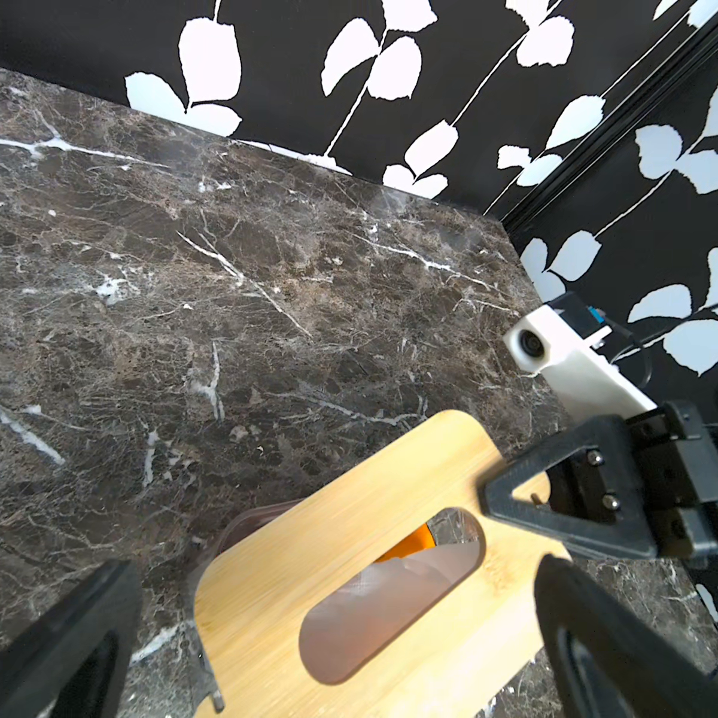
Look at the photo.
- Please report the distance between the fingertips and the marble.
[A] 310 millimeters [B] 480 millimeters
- [A]
